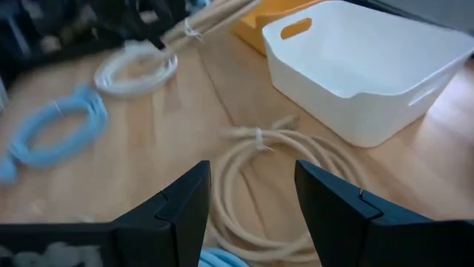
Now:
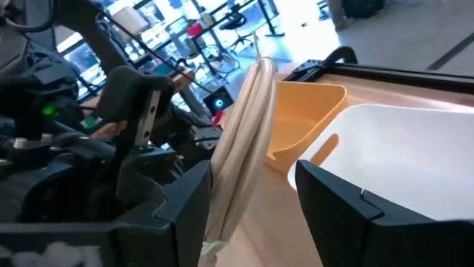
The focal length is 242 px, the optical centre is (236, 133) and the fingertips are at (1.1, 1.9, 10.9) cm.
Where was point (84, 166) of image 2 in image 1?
out of view
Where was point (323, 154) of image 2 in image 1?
[292, 31]
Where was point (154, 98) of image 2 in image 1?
out of view
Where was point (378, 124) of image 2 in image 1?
[345, 20]
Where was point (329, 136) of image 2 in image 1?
[303, 18]
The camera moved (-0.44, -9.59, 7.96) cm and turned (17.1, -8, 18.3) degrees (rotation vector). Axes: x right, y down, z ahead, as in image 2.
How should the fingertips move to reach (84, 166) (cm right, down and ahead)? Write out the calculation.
In image 1: out of view, so can't triangulate
Estimated depth ≈ 16.6 cm
Right of the camera ≈ -10.6 cm
Down from the camera ≈ 2.3 cm
From the fingertips = (right, down, depth) - fingertips = (-10.6, 2.3, 16.6) - (1.1, 1.9, 10.9) = (-11.7, 0.4, 5.7) cm
Between the fingers? no
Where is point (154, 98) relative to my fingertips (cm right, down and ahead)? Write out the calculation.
In image 1: out of view, so can't triangulate
Estimated depth ≈ 17.8 cm
Right of the camera = (x - centre x) · depth / focal length = (154 - 236) · 17.8 / 242 = -6.0 cm
Down from the camera = (y - centre y) · depth / focal length = (98 - 133) · 17.8 / 242 = -2.6 cm
From the fingertips = (right, down, depth) - fingertips = (-6.0, -2.6, 17.8) - (1.1, 1.9, 10.9) = (-7.1, -4.5, 6.9) cm
Between the fingers? no
